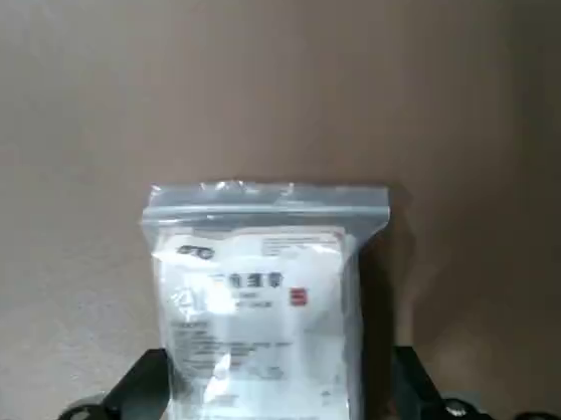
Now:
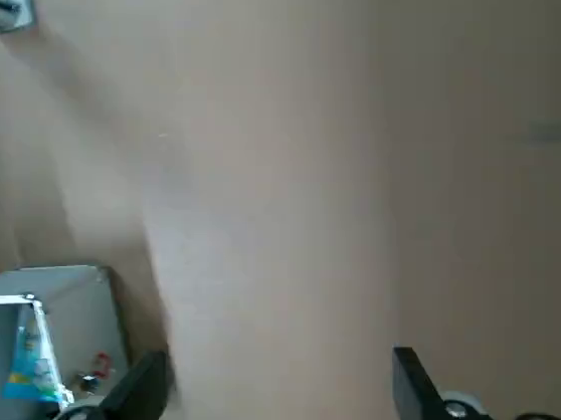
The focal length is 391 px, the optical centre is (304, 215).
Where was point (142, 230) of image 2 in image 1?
out of view
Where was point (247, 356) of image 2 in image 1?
out of view
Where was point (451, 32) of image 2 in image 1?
[512, 6]
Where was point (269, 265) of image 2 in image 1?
out of view
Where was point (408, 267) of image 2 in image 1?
out of view
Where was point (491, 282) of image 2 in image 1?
out of view
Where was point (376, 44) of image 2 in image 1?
[313, 22]
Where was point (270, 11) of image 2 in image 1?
out of view
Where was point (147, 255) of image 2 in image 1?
out of view
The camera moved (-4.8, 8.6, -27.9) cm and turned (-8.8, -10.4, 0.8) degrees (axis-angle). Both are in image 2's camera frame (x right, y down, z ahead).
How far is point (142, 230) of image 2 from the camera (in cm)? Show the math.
Same point in image 1: out of view, so can't triangulate
Depth ≈ 51.1 cm
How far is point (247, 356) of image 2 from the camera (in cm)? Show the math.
Same point in image 1: out of view, so can't triangulate
Depth ≈ 52.2 cm
